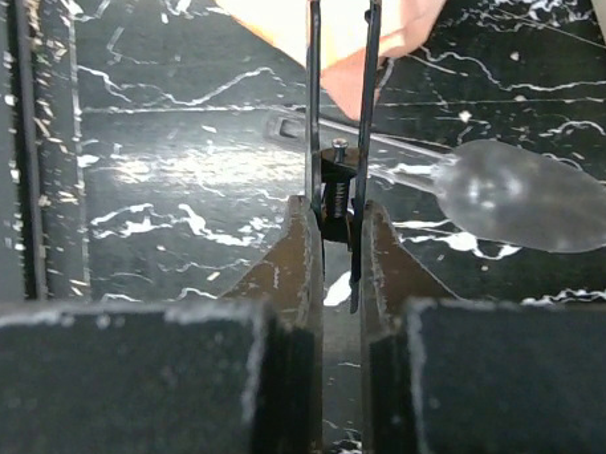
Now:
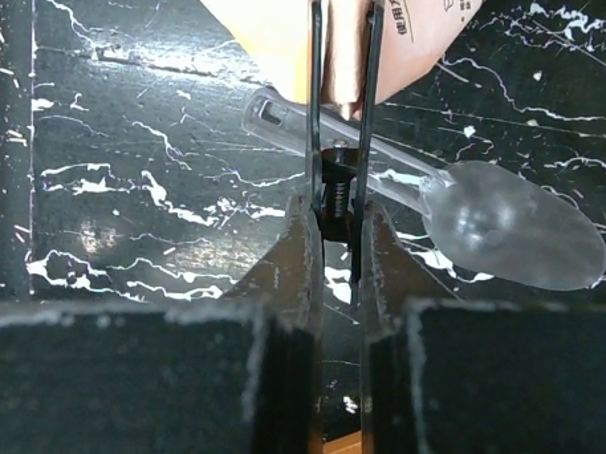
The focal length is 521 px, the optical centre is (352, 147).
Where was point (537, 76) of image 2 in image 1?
[515, 56]
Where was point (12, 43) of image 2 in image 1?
[59, 115]
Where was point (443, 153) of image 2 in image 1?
[446, 140]
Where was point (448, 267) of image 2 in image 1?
[473, 247]
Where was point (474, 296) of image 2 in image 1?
[503, 273]
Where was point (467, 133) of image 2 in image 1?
[463, 118]
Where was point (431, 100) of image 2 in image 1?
[425, 94]
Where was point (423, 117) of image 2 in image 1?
[421, 111]
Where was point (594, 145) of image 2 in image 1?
[581, 108]
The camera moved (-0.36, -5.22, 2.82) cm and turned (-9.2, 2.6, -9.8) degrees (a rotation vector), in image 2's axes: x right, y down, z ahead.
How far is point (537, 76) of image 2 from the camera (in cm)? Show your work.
Match in image 1: (515, 56)
Lens distortion: small
Without the rotation = (515, 56) rotated by (9.2, -2.6, 9.8) degrees = (516, -3)
Disparity in y = -3 - 76 = -79 px
Pixels from centre = -3 - 147 = -150 px
Depth = (focal length × move down - pixels from centre × move ahead) / disparity = (521 × (-5.22) - (-150) × 2.82) / (-79) = (-2719.62 - (-423)) / (-79) = -2296.62 / (-79) = 29.1 cm
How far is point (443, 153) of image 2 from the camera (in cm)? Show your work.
Match in image 1: (446, 140)
Lens distortion: small
Without the rotation = (446, 140) rotated by (9.2, -2.6, 9.8) degrees = (430, 70)
Disparity in y = 70 - 153 = -83 px
Pixels from centre = 70 - 147 = -77 px
Depth = (focal length × move down - pixels from centre × move ahead) / disparity = (521 × (-5.22) - (-77) × 2.82) / (-83) = (-2719.62 - (-217.14)) / (-83) = -2502.48 / (-83) = 30.2 cm
